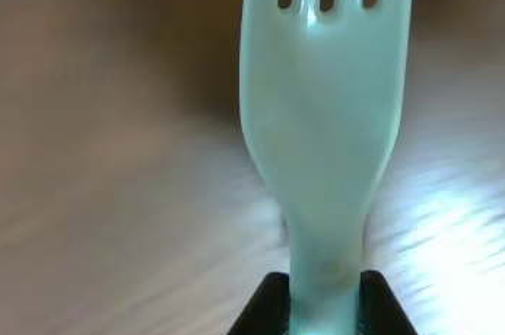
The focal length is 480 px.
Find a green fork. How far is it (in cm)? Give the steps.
Position in the image: (321, 58)
Edges: (242, 127), (394, 141)
Span in the image = √((394 - 242)² + (141 - 127)²) = 153 px
True span ≈ 2.9 cm
Distance from the camera = focal length × true span / span in the image = 480 × 2.9 / 153 = 9.1 cm
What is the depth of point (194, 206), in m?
0.104
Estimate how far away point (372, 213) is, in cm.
10.0
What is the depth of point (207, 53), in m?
0.088
